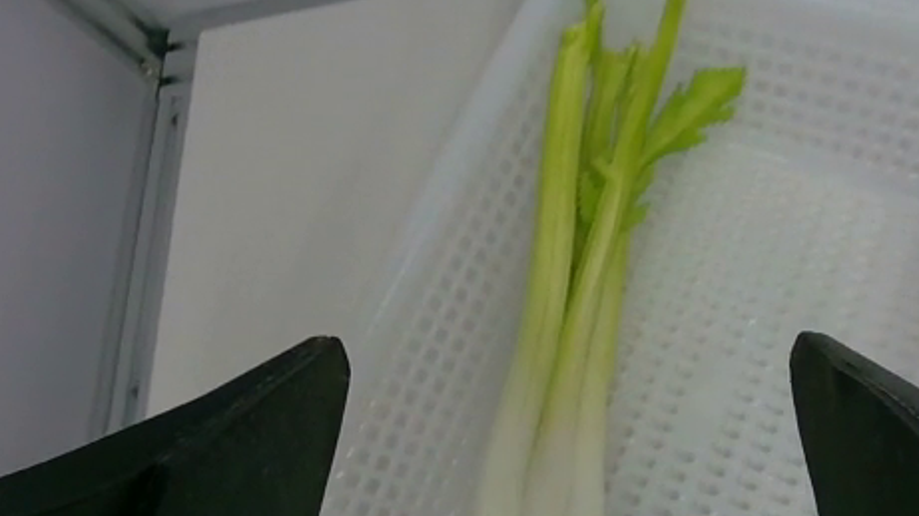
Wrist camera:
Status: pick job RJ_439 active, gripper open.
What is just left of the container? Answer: A flat, pale surface
How much farther forward along the gripper's axis is the leek stalk at (x=553, y=375) than the fingertips? Answer in millimetres. Roughly is fine. Just the number. Answer: 107
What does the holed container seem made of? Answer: It seems to be made of plastic.
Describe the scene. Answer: A few pale green stalks with some leaves, which look like celery, lie in a white container with many small holes. A flat white surface and a grey frame are to the left. Two dark gripper fingers reach in from the lower edges.
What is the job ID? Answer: The job ID is RJ_439.
In this picture, the white tray at (x=910, y=236) is left of the gripper or right? Answer: right
